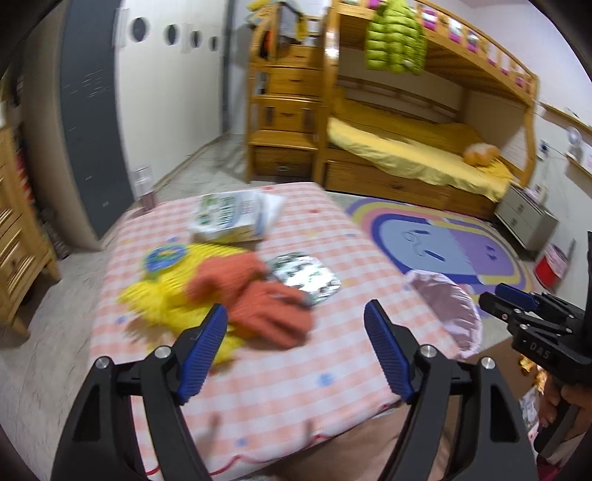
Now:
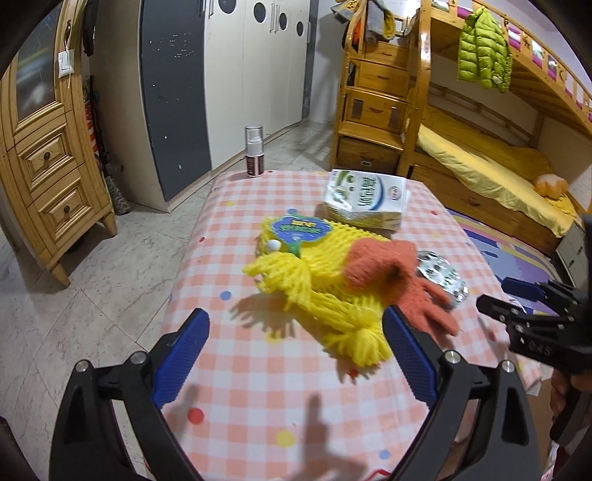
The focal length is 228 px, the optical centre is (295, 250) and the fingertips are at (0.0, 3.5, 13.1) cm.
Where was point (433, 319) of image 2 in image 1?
[273, 320]
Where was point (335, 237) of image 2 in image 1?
[189, 260]
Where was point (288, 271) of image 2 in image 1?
[142, 297]
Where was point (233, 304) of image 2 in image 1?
[125, 326]
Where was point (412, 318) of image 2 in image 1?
[245, 322]
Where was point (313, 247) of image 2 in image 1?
[170, 272]
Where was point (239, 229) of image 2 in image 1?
[132, 263]
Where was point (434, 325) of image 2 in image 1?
[279, 325]
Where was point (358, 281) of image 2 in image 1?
[191, 296]
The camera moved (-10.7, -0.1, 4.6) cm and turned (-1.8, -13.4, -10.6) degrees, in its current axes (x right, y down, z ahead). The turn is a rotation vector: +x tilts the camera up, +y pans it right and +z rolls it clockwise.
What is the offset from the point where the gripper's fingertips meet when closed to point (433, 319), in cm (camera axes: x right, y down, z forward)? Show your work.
In image 1: (273, 320)
Lens distortion: too large to triangulate
Estimated depth ≈ 17.3 cm
Right of the camera ≈ 12.5 cm
Down from the camera ≈ 6.3 cm
Offset = (right, down, depth) - fingertips = (12.5, 6.3, 17.3) - (0.0, 3.5, 13.1) = (12.5, 2.8, 4.2) cm
Would the fingertips close on that exact spot? no
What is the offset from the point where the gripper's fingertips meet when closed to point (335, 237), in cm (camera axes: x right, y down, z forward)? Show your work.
In image 1: (189, 260)
Lens distortion: too large to triangulate
Estimated depth ≈ 23.3 cm
Right of the camera = (x - centre x) * depth / focal length = (335 - 295) * 23.3 / 228 = 4.1 cm
Down from the camera = (y - centre y) * depth / focal length = (237 - 250) * 23.3 / 228 = -1.3 cm
Offset = (right, down, depth) - fingertips = (4.1, -1.3, 23.3) - (0.0, 3.5, 13.1) = (4.1, -4.8, 10.2) cm
Would the fingertips close on that exact spot? no
